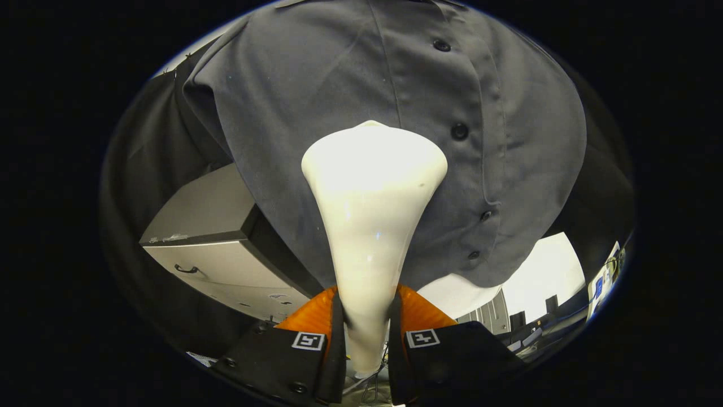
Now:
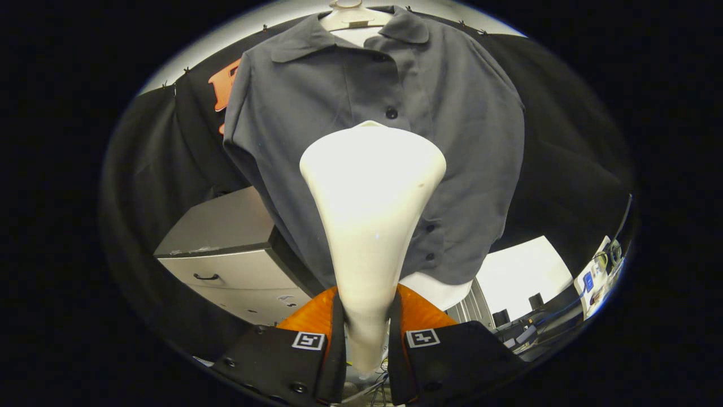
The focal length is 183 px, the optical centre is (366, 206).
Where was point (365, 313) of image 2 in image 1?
moved
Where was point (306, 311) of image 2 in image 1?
on the gripper
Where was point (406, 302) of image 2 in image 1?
on the gripper
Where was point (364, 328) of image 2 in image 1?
moved
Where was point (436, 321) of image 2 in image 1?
on the gripper
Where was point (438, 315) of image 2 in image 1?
on the gripper
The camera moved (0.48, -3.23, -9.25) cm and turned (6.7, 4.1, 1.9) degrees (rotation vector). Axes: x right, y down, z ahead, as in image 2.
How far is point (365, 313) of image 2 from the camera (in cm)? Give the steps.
Match in image 1: it moved, so can't triangulate
Depth ≈ 9.5 cm
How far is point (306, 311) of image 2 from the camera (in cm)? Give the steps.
Match in image 1: it moves with the camera, so can't triangulate
Depth ≈ 8.7 cm
